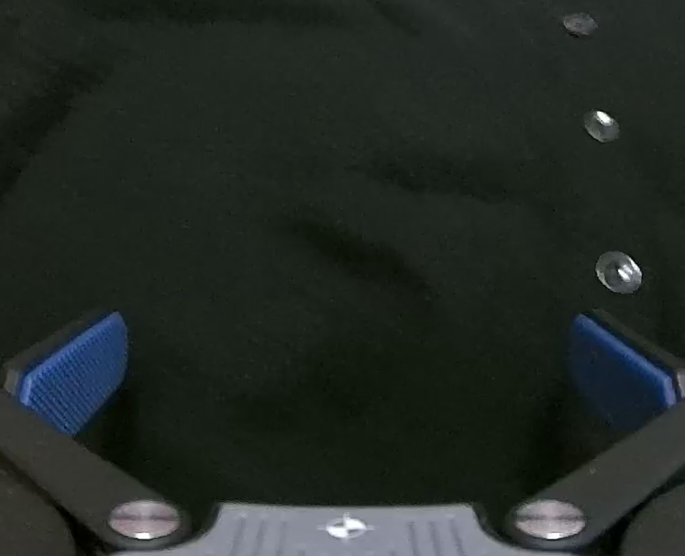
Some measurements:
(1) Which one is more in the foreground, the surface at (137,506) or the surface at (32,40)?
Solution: Of the surface at (32,40) and the surface at (137,506), the one nearer the lens is the surface at (137,506).
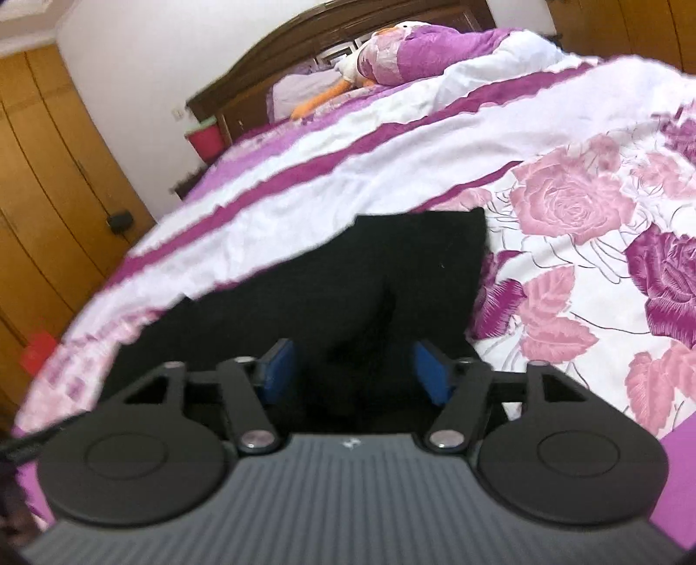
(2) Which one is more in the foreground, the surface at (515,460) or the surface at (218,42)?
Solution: Of the surface at (218,42) and the surface at (515,460), the one nearer the lens is the surface at (515,460).
